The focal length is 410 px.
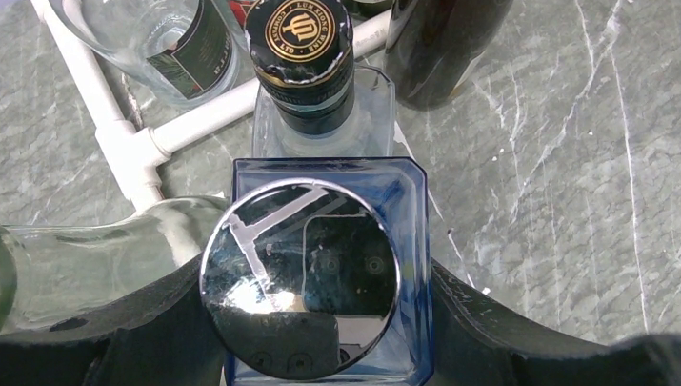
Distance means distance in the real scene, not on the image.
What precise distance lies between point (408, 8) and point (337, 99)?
174mm

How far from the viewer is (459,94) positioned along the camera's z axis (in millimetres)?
393

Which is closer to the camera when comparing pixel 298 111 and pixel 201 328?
pixel 201 328

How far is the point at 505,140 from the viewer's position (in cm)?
38.5

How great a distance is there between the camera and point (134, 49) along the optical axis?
0.286 m

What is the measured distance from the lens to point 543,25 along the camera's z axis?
39.9cm

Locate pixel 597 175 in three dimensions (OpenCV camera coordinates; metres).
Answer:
(0.239, -0.016, 0.378)

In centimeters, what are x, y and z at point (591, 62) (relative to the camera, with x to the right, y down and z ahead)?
(24.1, -12.5, 39.2)

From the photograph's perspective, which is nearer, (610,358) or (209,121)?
(610,358)

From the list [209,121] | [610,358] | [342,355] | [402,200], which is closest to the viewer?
[610,358]

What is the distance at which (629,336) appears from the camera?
1.174 ft

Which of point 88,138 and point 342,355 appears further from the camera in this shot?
point 88,138

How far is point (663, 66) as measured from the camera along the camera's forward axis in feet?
1.278

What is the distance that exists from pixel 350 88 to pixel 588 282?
34.2 centimetres

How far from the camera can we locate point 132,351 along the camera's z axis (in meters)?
0.071

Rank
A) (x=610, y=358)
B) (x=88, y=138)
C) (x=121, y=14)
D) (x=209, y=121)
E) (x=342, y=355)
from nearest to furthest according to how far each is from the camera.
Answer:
(x=610, y=358) → (x=342, y=355) → (x=121, y=14) → (x=209, y=121) → (x=88, y=138)

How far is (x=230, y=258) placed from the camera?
0.327ft

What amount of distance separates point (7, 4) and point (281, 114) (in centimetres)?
45.4

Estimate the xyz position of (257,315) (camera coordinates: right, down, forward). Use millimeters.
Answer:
(-20, 29, 98)

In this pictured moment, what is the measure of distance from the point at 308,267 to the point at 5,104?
45.7cm

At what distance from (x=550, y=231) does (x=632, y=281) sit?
0.086m

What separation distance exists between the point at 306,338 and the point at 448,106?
1.100 ft

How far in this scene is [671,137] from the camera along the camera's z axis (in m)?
0.380
